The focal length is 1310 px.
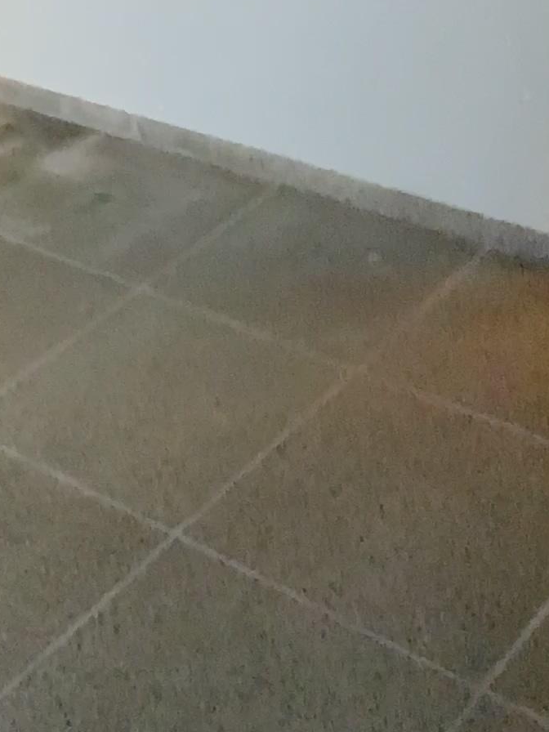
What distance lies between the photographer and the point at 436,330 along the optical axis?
127 inches

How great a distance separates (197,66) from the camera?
12.7ft

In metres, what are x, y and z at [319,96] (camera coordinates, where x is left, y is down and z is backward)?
(-0.12, -0.73, -3.64)

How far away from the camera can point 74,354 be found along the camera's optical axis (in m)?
3.26

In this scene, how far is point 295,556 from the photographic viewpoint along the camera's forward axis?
8.65ft

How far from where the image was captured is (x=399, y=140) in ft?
11.6

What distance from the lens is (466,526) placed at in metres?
2.68

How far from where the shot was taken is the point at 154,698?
7.79 feet

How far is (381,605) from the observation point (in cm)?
251

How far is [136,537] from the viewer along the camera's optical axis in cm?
271

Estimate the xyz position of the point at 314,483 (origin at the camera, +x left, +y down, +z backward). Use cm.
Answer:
(-8, 25, -281)

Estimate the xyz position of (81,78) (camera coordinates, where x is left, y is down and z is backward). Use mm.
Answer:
(618, -914, -4207)
